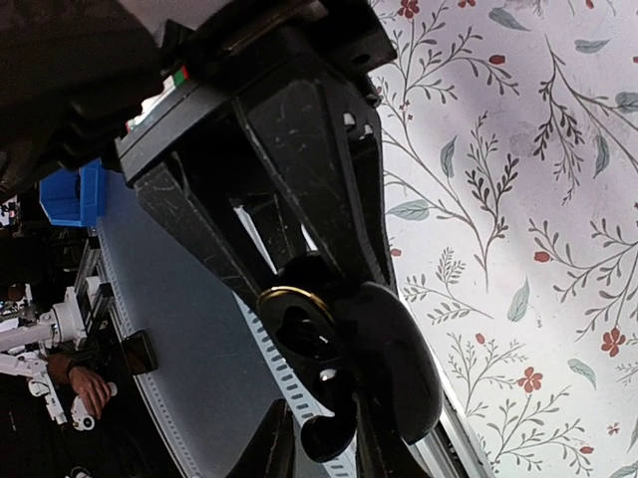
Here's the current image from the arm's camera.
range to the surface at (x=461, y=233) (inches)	8
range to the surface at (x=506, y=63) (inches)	7
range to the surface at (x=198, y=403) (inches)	17
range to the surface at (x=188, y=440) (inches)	19
